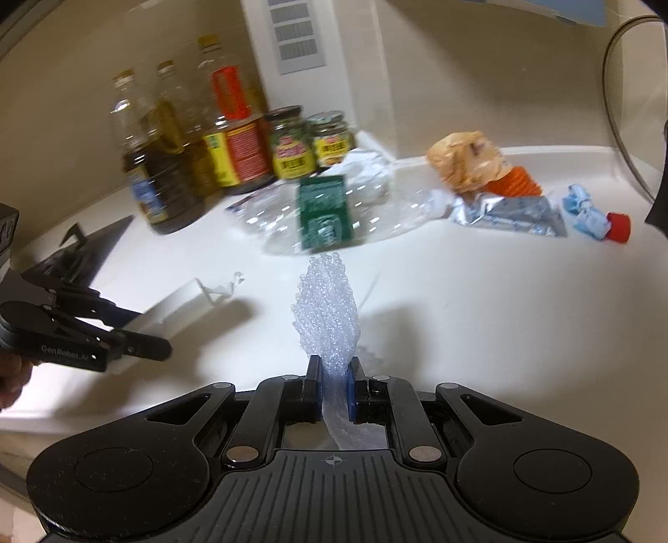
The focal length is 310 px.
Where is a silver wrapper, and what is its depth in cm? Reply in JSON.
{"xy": [530, 214], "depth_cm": 29.3}
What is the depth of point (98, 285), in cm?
40.2
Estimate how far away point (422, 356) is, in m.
0.215
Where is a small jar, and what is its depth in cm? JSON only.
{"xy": [332, 138], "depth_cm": 45.5}
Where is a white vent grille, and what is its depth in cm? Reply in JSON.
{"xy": [302, 40], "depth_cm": 40.2}
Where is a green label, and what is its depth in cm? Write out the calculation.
Location: (323, 202)
Edges: (299, 215), (347, 209)
Size in pixels = √((347 − 299)² + (215 − 209)²) = 48 px
Actual size ≈ 5.0 cm
Depth = focal length × actual size / size in pixels = 310 × 5.0 / 48 = 32.3 cm
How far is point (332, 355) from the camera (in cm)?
13.1
